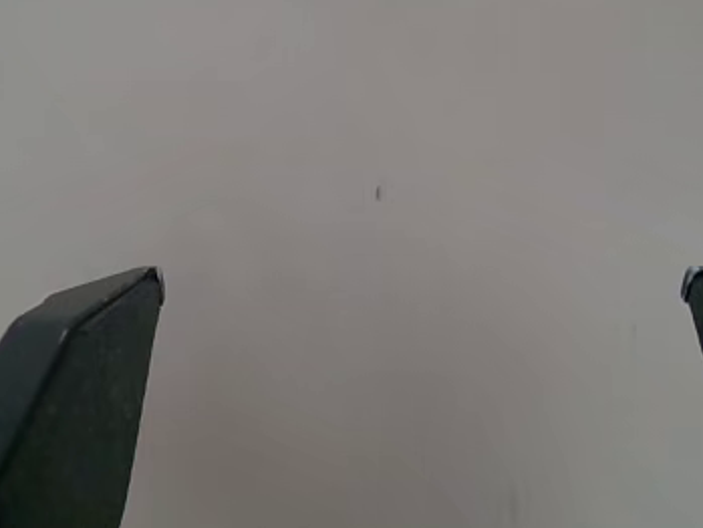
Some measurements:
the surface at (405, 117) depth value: 0.261 metres
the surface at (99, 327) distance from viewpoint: 0.080 metres
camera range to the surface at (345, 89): 0.270 metres
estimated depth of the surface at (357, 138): 0.259 metres
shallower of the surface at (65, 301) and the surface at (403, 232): the surface at (65, 301)
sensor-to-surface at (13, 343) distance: 0.073 metres
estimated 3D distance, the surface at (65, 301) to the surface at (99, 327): 0.008 metres
